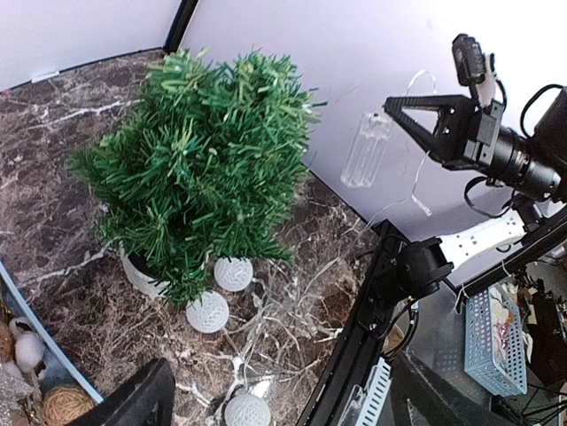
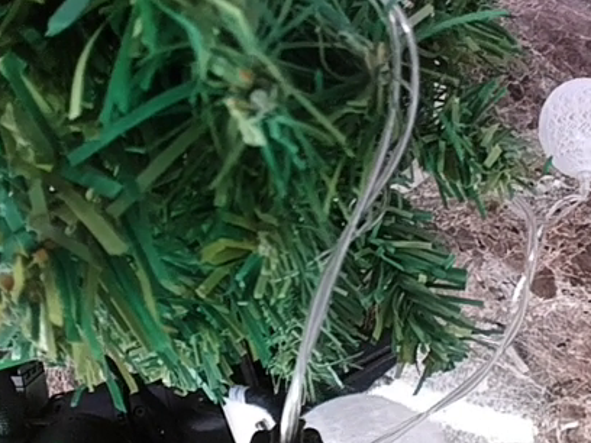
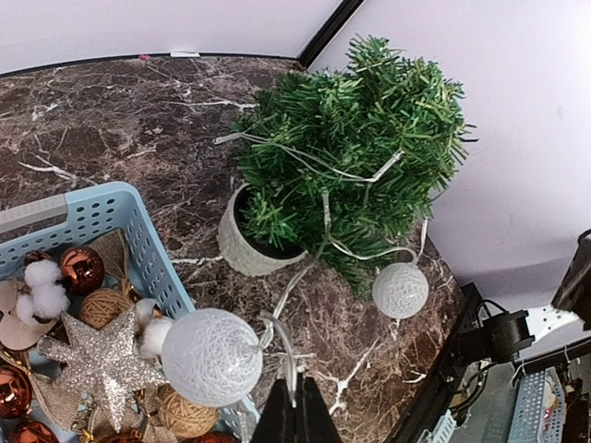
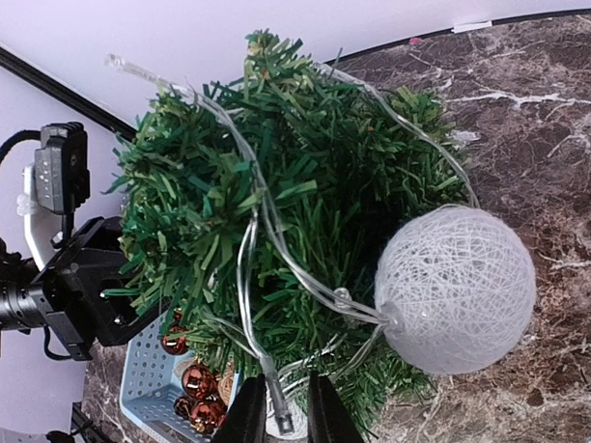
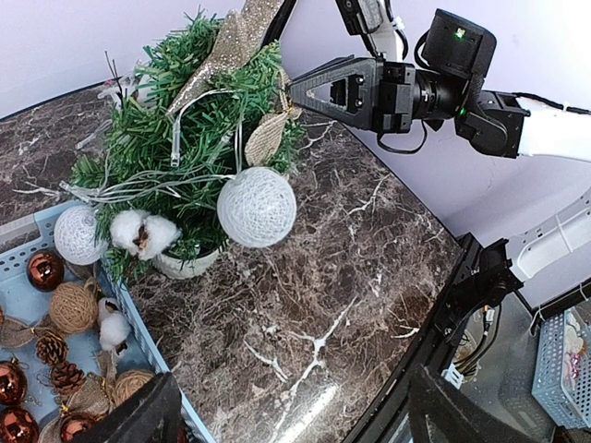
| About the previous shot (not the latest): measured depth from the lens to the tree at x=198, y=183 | 0.082 m |
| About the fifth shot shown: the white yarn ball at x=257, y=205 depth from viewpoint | 0.186 m |
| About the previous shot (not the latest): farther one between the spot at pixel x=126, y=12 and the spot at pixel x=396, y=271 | the spot at pixel x=126, y=12 |
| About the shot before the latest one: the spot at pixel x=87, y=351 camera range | 0.174 m |
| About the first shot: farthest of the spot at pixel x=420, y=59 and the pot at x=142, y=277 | the spot at pixel x=420, y=59 |
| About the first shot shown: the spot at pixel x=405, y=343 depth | 0.488 m |
